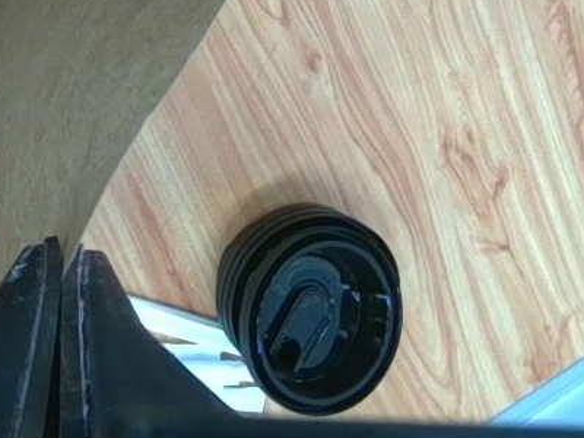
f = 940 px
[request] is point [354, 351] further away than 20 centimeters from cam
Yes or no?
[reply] yes
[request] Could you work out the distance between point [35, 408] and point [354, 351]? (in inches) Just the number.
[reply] 16
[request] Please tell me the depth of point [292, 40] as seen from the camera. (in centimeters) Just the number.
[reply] 48
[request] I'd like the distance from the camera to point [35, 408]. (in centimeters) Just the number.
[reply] 8
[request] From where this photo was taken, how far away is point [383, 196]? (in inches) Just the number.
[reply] 21
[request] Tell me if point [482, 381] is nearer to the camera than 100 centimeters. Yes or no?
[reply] yes
